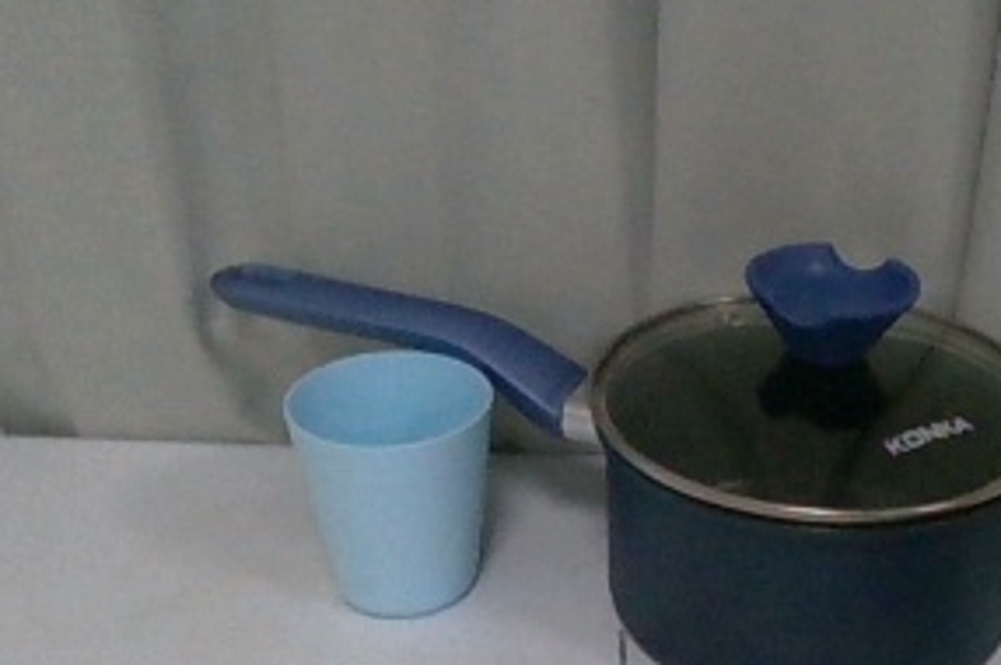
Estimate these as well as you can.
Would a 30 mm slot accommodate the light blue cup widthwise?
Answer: no
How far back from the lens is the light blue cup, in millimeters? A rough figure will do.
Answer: 498 mm
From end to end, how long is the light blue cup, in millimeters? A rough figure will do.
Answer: 102 mm
